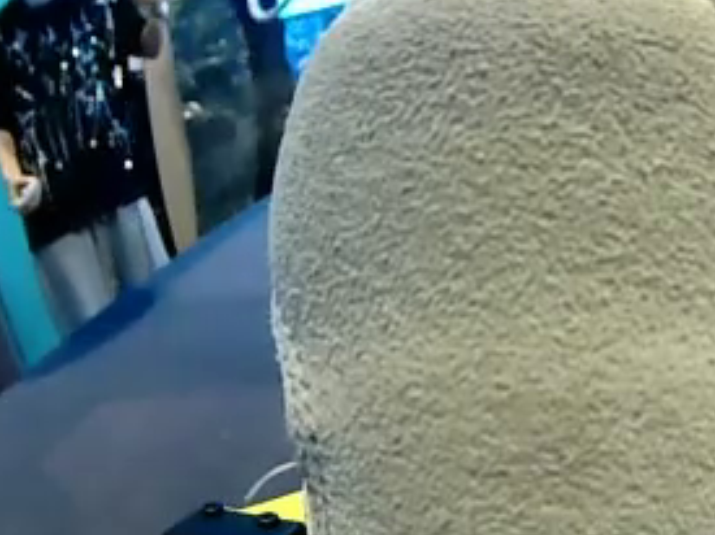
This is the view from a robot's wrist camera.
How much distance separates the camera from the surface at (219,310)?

Approximately 362mm

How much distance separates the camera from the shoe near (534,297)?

Approximately 54mm

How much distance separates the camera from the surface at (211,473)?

Approximately 193mm

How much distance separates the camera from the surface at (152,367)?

Approximately 299mm

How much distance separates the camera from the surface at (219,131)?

Approximately 2412mm

